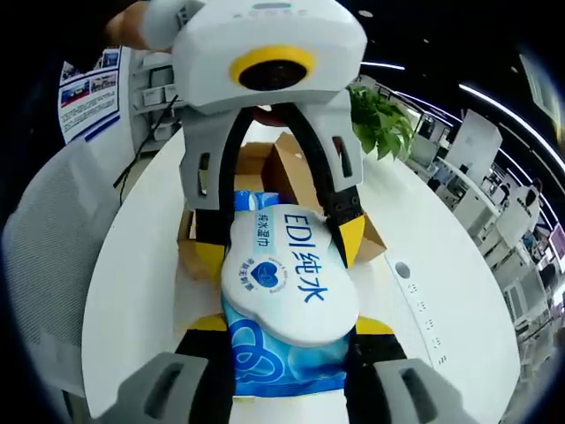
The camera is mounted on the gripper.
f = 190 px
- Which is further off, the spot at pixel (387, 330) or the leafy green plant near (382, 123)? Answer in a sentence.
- Depth comparison of the spot at pixel (387, 330) and the leafy green plant near (382, 123): the farther is the leafy green plant near (382, 123).
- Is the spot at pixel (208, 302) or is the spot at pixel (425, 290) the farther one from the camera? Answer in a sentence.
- When the spot at pixel (208, 302) and the spot at pixel (425, 290) are compared by camera distance, the farther is the spot at pixel (425, 290).
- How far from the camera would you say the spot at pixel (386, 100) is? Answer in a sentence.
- Along the camera's viewing axis, the spot at pixel (386, 100) is 42.0 centimeters out.
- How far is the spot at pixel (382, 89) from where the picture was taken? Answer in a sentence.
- The photo places the spot at pixel (382, 89) at a depth of 449.7 centimeters.
